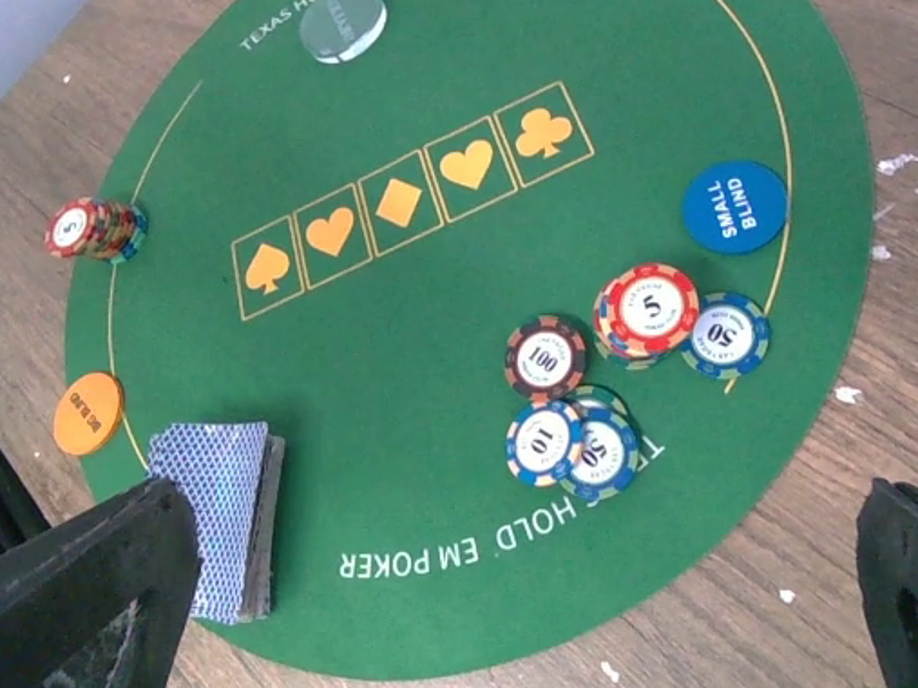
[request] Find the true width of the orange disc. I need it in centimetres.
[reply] 5.1
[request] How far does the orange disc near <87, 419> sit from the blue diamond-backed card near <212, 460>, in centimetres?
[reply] 12.8
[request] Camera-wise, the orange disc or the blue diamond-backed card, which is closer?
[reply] blue diamond-backed card
